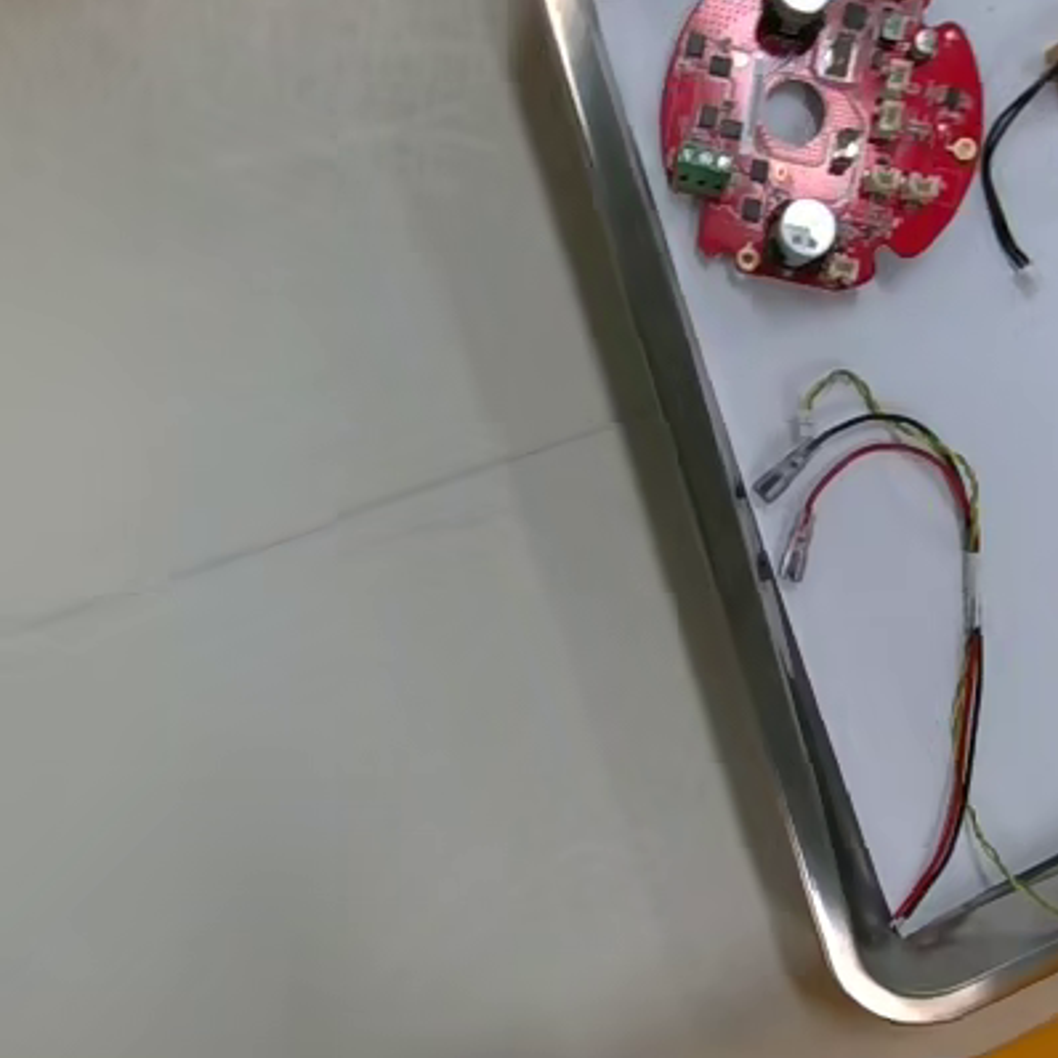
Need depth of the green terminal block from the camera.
About 288 millimeters.
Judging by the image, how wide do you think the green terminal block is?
About 16 millimeters.
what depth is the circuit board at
About 292 millimeters.
